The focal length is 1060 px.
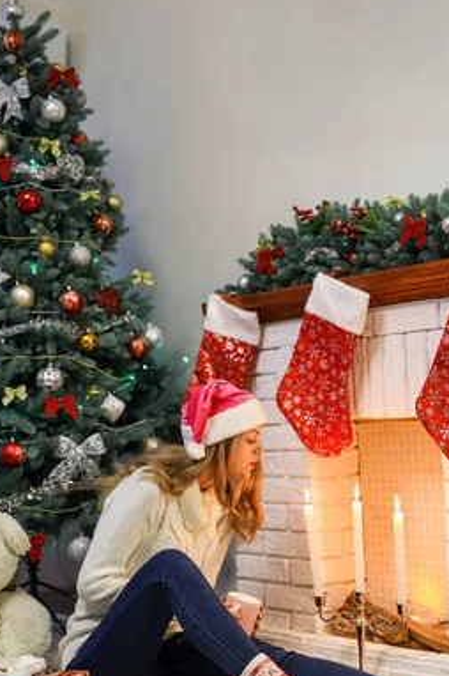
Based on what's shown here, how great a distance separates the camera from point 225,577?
3866 mm

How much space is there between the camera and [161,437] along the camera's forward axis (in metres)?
3.76

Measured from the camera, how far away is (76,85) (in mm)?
3779

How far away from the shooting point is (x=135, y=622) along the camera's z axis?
7.84ft

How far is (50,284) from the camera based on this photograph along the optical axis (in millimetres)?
3476

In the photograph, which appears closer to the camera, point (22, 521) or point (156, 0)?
point (22, 521)

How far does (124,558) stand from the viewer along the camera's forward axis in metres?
2.55

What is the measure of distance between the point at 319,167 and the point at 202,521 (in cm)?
144

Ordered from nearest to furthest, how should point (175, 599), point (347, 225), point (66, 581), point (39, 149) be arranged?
1. point (175, 599)
2. point (347, 225)
3. point (39, 149)
4. point (66, 581)

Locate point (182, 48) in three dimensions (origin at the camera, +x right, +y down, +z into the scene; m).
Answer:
(-0.16, -1.12, 4.17)

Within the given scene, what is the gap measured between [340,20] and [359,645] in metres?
2.03

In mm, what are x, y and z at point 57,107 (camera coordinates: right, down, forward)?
(-566, -781, 3622)

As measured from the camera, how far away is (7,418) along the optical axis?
3.31 metres

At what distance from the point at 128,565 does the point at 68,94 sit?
1844 millimetres

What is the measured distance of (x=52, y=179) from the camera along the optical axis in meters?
3.60

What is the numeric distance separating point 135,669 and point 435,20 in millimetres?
2073

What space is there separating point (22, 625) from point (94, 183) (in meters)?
1.53

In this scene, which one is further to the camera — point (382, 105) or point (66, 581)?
point (66, 581)

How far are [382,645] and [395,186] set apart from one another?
4.56 feet

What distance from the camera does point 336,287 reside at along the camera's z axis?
293 cm

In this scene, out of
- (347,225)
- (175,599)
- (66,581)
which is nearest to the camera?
(175,599)

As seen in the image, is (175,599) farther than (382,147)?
No

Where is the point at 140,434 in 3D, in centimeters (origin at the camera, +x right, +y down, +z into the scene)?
(-28, 33, 358)
